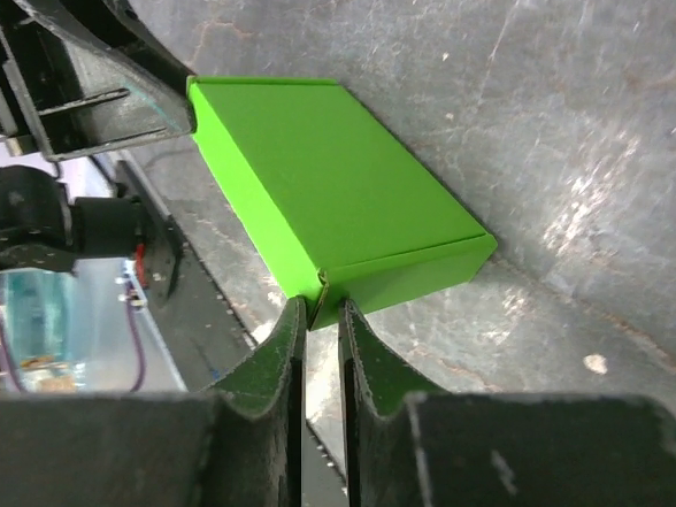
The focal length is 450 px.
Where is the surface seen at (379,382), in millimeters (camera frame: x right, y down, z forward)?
(8, 23, 82)

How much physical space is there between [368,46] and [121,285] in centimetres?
45.5

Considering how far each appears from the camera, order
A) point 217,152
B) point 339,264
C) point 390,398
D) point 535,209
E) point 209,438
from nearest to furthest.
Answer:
point 209,438, point 390,398, point 339,264, point 535,209, point 217,152

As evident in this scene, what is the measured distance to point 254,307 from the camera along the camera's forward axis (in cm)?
32.2

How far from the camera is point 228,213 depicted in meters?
0.34

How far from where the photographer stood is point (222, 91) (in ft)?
0.65

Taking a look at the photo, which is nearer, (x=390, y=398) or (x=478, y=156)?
(x=390, y=398)

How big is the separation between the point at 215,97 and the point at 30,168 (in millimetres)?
295

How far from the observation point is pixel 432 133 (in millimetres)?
201

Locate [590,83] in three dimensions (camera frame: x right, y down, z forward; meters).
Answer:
(0.086, -0.058, 0.153)

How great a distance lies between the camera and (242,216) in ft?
0.59

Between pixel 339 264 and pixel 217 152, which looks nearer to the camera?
pixel 339 264

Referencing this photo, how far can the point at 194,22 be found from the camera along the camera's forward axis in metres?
0.37

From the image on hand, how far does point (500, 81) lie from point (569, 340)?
10.2 cm

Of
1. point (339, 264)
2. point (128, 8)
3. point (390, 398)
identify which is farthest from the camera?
point (128, 8)

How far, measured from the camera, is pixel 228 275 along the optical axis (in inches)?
13.76

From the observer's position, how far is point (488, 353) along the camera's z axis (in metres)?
0.19

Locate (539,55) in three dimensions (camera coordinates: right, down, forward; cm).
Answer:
(7.4, -7.2, 16.5)

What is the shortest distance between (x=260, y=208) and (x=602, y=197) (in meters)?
0.12

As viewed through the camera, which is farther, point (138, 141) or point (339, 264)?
point (138, 141)

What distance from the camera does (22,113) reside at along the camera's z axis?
0.22m

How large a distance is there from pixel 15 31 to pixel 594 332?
273 millimetres

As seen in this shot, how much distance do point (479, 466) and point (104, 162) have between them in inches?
25.24
